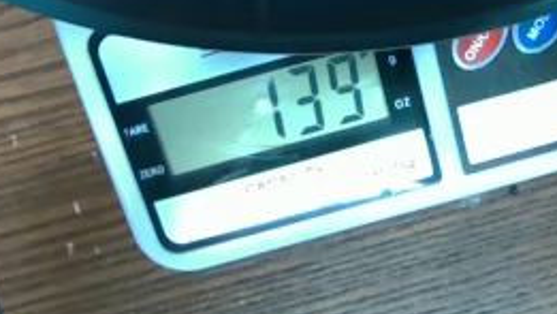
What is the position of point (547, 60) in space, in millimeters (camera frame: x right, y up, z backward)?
(62, 22, -154)

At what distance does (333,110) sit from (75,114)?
0.218ft

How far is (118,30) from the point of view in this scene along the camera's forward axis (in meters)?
0.073

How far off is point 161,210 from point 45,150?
37 millimetres

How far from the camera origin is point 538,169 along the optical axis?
0.163 metres

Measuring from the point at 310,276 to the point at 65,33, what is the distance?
8.7cm

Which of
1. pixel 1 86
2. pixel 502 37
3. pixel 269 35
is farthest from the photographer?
pixel 1 86

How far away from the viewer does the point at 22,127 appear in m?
0.181

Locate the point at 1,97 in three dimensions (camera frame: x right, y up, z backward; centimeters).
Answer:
(-6.9, 1.5, -17.9)

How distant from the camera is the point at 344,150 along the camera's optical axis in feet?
0.533

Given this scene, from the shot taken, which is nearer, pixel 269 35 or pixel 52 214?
pixel 269 35

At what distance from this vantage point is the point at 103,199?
0.184 m

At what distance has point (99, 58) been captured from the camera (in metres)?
0.155

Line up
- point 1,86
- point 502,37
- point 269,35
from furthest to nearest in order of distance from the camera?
1. point 1,86
2. point 502,37
3. point 269,35

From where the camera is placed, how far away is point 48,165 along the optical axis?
18.3cm

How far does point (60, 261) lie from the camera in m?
0.189

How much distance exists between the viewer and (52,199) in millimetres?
185

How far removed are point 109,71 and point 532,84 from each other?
0.096 m

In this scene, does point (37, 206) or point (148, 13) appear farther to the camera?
point (37, 206)

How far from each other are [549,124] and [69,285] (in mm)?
128

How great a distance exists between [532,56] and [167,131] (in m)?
0.085

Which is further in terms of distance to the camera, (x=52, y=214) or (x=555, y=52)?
(x=52, y=214)

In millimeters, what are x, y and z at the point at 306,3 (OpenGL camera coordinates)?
(4, 19, -85)
